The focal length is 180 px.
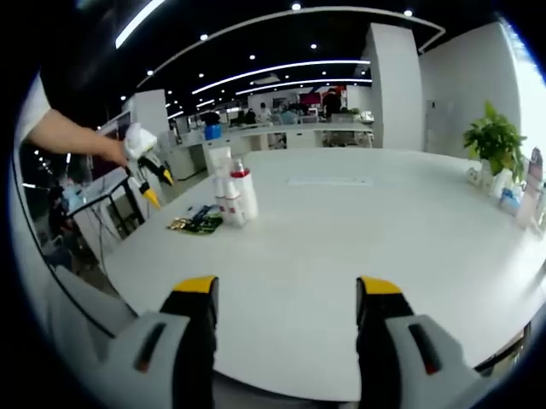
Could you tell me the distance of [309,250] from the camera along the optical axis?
323 mm

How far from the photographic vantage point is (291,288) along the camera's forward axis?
0.250 m

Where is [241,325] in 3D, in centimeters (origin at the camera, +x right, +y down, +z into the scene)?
(-6.0, 17.4, 19.6)

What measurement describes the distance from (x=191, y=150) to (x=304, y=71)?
4.052m

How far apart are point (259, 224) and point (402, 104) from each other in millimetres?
2761

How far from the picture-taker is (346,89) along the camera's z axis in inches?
190.81

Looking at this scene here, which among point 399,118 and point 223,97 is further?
point 223,97

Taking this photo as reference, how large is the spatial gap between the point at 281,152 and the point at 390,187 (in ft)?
2.381

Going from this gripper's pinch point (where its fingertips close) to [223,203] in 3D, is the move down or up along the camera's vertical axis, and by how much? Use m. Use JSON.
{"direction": "up", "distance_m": 0.046}

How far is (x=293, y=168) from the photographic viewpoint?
779 mm

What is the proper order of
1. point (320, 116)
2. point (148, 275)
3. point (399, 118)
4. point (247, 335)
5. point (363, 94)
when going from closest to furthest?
1. point (247, 335)
2. point (148, 275)
3. point (399, 118)
4. point (320, 116)
5. point (363, 94)

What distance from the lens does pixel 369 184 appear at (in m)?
0.549

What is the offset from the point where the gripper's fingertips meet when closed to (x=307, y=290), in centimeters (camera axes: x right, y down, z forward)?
(2.3, 8.2, 11.6)

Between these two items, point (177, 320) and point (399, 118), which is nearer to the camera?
point (177, 320)

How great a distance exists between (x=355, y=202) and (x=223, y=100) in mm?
5711

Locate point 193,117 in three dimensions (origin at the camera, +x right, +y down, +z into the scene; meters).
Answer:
(-2.783, -2.496, 4.465)

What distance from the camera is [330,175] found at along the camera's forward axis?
0.647m

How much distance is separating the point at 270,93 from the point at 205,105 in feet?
6.834

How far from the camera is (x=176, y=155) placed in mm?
3153

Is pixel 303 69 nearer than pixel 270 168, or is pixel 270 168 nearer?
pixel 270 168

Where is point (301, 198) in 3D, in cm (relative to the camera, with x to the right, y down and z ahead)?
(4.8, -0.4, 51.5)

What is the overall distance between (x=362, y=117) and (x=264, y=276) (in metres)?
5.307

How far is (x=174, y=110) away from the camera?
4066mm

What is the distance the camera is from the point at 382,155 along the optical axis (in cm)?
86.0

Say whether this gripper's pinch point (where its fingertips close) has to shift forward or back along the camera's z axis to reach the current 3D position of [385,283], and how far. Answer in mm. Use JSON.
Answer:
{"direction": "back", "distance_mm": 39}

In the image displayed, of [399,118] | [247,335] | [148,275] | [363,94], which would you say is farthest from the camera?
[363,94]

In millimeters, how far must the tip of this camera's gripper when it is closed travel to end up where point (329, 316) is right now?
133
